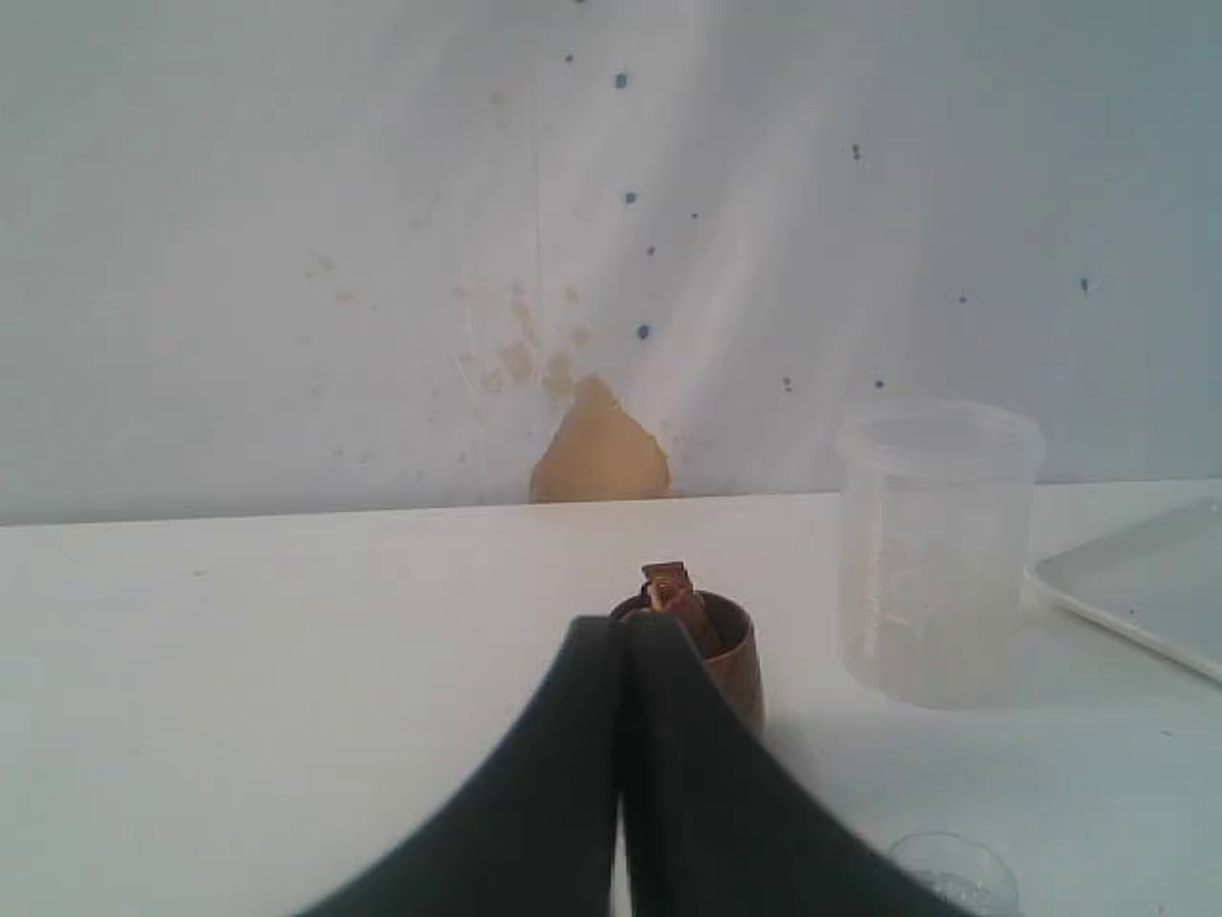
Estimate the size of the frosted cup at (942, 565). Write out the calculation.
Real size ~ 16.0 cm
Edges: (942, 402), (942, 705)
Size in the image = 705 - 402 = 303 px
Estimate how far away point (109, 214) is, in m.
0.68
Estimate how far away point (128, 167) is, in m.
0.67
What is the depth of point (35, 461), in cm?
74.2
